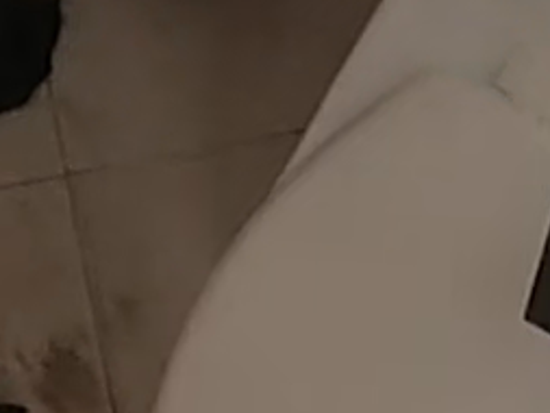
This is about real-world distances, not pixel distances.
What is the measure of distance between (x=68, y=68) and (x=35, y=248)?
0.190 m

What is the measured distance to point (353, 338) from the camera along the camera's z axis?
2.866 feet

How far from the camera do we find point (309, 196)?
2.885 ft

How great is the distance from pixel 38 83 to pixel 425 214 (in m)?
0.625

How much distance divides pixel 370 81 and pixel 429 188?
0.079m

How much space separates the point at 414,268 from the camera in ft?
2.830

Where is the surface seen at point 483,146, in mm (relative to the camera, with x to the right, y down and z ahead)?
(134, -39, 846)

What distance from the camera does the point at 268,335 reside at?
88.5 centimetres

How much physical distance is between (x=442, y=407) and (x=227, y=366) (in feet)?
0.482

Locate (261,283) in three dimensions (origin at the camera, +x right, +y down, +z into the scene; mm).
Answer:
(-8, 51, 885)

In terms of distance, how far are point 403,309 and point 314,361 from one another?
70 millimetres

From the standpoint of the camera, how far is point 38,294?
1.368m

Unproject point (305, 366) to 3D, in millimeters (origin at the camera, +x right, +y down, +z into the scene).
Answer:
(20, 106, 881)

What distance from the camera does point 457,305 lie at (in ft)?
2.806

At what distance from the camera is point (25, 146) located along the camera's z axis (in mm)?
1370

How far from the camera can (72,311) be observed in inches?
53.65

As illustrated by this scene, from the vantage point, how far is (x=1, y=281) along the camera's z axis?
1376 mm
